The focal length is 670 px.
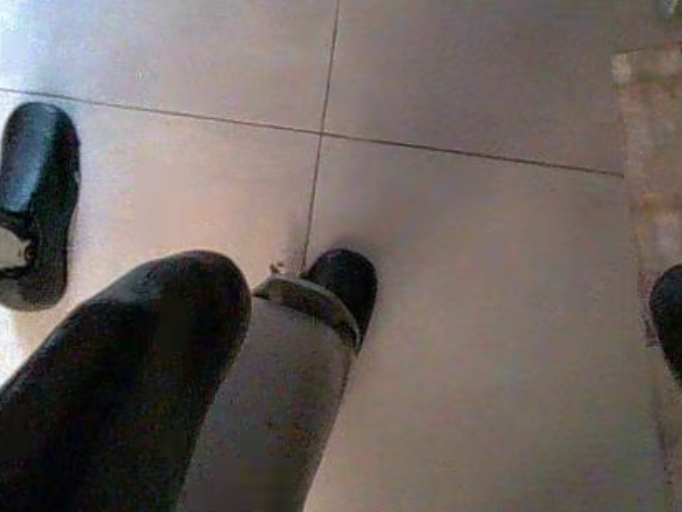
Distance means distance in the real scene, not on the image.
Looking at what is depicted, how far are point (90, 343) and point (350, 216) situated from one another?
0.548 m

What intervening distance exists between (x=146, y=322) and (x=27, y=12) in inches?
25.79

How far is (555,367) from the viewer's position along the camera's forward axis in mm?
615

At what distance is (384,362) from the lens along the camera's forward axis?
0.628 metres

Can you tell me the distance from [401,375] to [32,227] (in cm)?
35.6

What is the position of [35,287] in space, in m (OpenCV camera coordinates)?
(-0.274, 0.027, 0.635)

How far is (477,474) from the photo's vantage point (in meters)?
0.630

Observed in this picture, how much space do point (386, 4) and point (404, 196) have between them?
17.5 cm

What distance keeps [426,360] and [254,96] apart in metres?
0.289

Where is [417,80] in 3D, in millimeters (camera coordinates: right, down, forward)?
(71, -160, 600)

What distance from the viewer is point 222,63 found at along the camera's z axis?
0.617 metres

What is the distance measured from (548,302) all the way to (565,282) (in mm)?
24

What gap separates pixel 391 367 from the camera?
62.8 cm

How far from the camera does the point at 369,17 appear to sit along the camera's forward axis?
0.598 m

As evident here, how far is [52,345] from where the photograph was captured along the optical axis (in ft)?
0.242

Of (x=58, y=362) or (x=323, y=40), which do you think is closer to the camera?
(x=58, y=362)

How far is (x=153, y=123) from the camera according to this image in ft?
2.064

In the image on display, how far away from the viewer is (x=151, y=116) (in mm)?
629

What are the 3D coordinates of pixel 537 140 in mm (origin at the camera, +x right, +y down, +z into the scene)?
(180, -106, 598)

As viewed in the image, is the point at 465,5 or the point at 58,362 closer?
the point at 58,362
